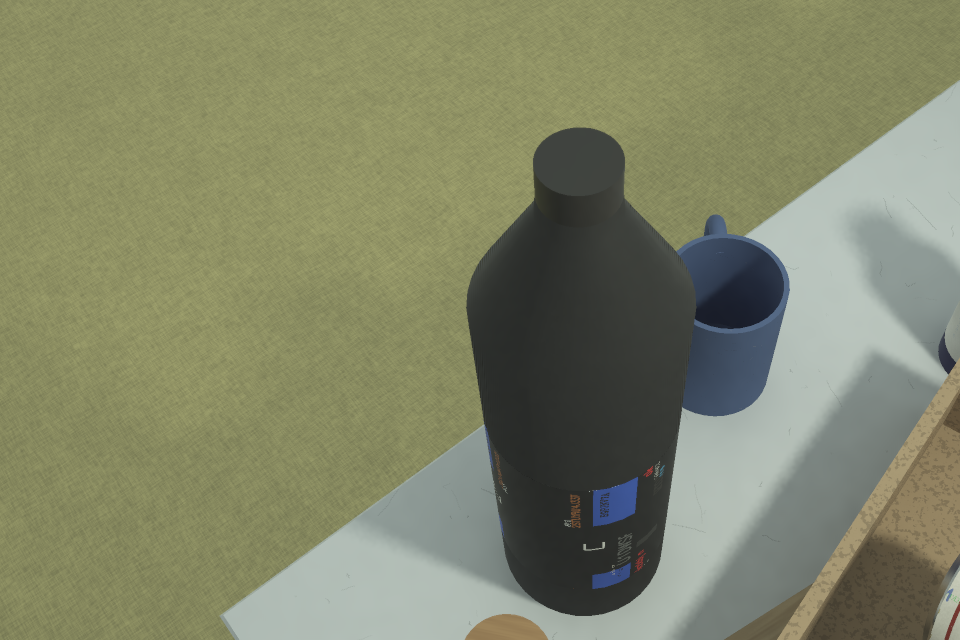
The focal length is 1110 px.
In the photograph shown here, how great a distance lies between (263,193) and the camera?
1587mm

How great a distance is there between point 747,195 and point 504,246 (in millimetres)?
1176

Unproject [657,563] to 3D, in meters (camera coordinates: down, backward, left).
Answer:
(0.131, -0.594, -0.095)

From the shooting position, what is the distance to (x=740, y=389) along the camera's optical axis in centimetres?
63.1

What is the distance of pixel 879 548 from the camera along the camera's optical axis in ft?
1.96

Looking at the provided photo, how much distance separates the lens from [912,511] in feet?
1.99

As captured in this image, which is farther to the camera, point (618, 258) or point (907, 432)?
point (907, 432)

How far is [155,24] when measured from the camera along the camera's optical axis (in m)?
1.81

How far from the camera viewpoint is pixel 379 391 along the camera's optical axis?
138.6 centimetres

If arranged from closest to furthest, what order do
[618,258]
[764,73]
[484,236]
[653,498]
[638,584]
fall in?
1. [618,258]
2. [653,498]
3. [638,584]
4. [484,236]
5. [764,73]

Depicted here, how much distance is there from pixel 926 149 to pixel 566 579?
1.353ft

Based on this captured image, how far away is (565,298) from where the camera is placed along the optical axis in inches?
15.06

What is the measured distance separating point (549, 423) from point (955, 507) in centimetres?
30.6

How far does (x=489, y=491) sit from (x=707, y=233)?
20.1 centimetres

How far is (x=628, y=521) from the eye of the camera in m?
0.50

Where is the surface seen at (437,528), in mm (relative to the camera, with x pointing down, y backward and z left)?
(118, -628, 24)

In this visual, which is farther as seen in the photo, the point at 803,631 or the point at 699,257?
the point at 699,257
